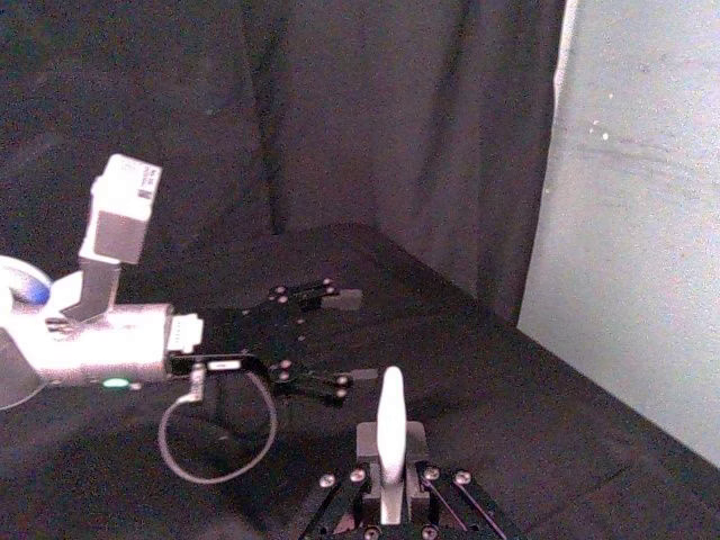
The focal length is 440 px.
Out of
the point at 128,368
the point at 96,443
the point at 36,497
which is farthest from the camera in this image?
the point at 96,443

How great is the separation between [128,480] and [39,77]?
0.550 m

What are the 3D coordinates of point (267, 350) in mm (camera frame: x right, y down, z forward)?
(-69, 60, 331)

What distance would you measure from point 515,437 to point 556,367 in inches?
4.67

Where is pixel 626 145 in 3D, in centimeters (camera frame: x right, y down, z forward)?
(41.0, -19.2, 67.5)

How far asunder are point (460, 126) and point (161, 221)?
0.540 meters

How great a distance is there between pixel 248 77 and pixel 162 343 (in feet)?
1.654

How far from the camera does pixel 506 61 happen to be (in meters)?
0.727

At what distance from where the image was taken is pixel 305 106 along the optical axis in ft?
2.387

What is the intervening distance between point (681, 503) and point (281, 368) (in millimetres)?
327

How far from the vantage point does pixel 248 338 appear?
0.338 metres

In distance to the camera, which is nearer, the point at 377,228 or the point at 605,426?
the point at 605,426

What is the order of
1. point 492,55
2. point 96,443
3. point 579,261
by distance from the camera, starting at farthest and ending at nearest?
point 579,261 → point 492,55 → point 96,443

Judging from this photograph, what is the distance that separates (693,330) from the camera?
0.649 metres

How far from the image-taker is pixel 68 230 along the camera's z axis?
27.27 inches

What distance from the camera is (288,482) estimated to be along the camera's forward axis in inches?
14.24

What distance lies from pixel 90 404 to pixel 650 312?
2.560 feet

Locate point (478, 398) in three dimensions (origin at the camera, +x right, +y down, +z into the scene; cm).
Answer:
(12.0, 12.9, 44.6)

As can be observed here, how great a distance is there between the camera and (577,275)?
0.804 meters

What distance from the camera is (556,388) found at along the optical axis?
45.5 cm

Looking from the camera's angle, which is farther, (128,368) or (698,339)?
(698,339)

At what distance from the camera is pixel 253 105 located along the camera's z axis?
2.293 feet
